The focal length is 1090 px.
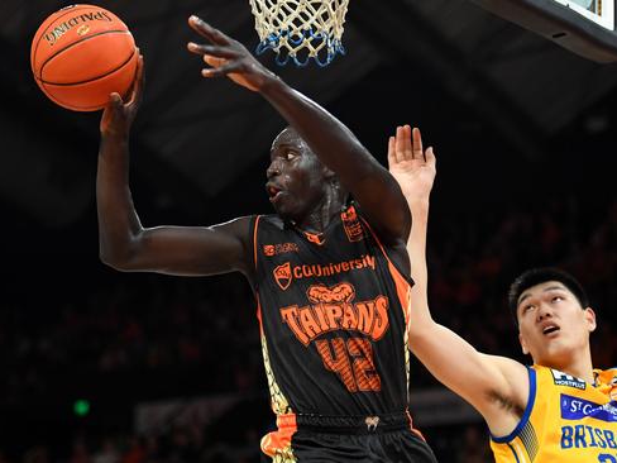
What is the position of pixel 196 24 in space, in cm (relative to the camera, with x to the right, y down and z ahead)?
(-31, -58, 305)

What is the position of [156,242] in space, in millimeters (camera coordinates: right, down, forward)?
(-496, 35, 3539)

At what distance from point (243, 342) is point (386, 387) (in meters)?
12.7

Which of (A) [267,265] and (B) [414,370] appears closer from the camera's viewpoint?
(A) [267,265]

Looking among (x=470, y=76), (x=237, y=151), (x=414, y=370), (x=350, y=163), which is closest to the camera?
(x=350, y=163)

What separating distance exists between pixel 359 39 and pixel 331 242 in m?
11.5

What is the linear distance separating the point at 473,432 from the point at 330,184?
8.57m

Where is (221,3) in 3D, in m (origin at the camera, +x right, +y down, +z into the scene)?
(-1.07, -2.83, 13.48)

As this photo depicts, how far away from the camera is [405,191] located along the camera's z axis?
4.31 meters

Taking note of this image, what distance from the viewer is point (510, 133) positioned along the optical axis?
17.3 metres

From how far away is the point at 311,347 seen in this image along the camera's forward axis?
3.45 metres

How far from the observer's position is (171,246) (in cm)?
356

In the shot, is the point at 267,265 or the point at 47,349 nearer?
the point at 267,265

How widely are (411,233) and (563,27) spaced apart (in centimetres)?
110

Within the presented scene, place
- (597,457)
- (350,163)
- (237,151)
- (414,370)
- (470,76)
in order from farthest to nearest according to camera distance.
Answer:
(237,151) → (470,76) → (414,370) → (597,457) → (350,163)

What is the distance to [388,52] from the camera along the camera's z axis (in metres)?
15.2

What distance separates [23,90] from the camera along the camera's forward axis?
1623 cm

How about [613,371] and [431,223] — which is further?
[431,223]

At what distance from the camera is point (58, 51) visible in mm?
3638

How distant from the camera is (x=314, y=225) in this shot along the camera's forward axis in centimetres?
372

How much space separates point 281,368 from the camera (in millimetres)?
3491

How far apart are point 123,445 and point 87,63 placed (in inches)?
469

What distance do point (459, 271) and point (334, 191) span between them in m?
12.3
